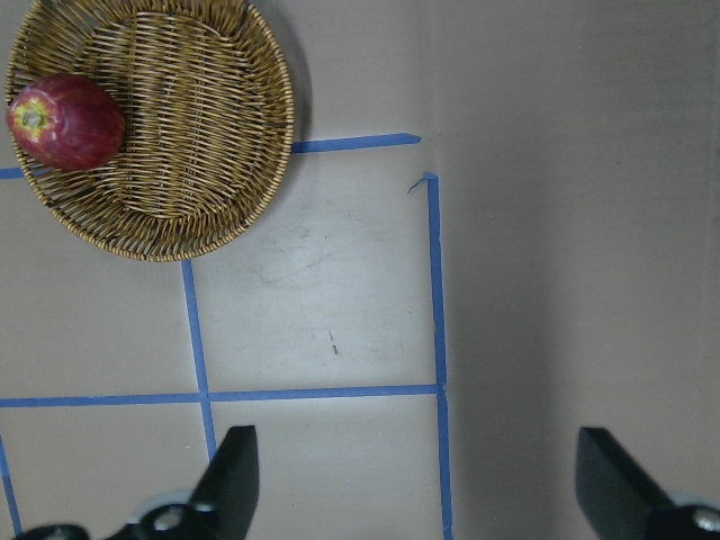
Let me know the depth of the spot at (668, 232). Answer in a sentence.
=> As far as I can tell, the spot at (668, 232) is 46.1 cm from the camera.
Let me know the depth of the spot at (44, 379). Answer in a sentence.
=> As far as I can tell, the spot at (44, 379) is 52.6 cm from the camera.
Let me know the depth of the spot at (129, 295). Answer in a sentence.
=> As far as I can tell, the spot at (129, 295) is 50.1 cm from the camera.
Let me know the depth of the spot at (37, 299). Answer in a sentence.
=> As far as I can tell, the spot at (37, 299) is 50.8 cm from the camera.
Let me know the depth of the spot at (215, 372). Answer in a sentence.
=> As far as I can tell, the spot at (215, 372) is 51.0 cm from the camera.
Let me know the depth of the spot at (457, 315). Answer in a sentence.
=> As far as I can tell, the spot at (457, 315) is 48.3 cm from the camera.
